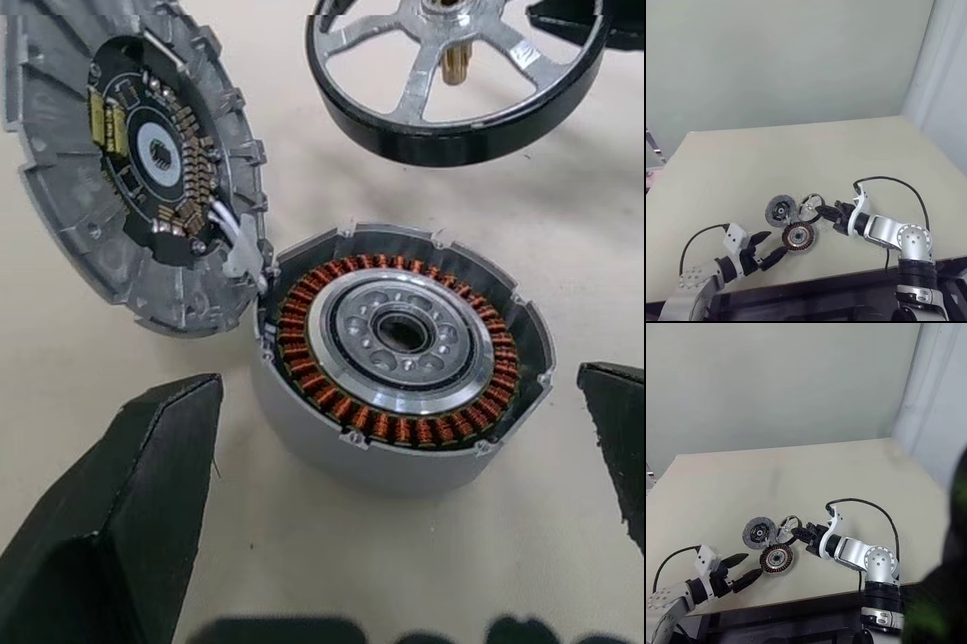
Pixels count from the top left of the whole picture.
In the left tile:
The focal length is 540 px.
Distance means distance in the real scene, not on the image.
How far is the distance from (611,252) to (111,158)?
20.7 centimetres

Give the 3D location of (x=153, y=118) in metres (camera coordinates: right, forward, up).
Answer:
(-0.036, 0.117, 0.044)

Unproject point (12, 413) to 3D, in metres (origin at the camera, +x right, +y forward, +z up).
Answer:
(-0.076, 0.135, -0.023)

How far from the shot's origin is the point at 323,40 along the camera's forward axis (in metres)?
0.16

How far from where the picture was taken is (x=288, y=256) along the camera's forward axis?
0.15 meters

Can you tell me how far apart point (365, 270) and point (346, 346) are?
3.1 centimetres

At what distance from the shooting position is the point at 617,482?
0.09 m

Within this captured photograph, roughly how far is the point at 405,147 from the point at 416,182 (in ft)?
0.29

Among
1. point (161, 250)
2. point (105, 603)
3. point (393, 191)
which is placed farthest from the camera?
point (393, 191)

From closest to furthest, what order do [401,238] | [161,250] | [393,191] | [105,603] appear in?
[105,603]
[161,250]
[401,238]
[393,191]

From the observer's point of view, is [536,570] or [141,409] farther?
[536,570]

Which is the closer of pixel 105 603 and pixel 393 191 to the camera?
pixel 105 603

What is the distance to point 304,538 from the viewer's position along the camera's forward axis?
0.425 feet

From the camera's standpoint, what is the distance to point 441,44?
14.4 centimetres

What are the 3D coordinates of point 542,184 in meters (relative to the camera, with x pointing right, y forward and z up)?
(0.105, 0.254, 0.065)

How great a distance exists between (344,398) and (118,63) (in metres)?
0.09

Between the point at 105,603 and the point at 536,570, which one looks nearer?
the point at 105,603

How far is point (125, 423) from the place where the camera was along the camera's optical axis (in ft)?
0.25

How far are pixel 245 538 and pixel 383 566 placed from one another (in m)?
0.03

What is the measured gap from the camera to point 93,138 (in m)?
0.10

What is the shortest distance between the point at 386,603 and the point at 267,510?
3.5 centimetres

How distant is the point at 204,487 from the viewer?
0.10 metres

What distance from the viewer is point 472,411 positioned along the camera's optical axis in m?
0.13
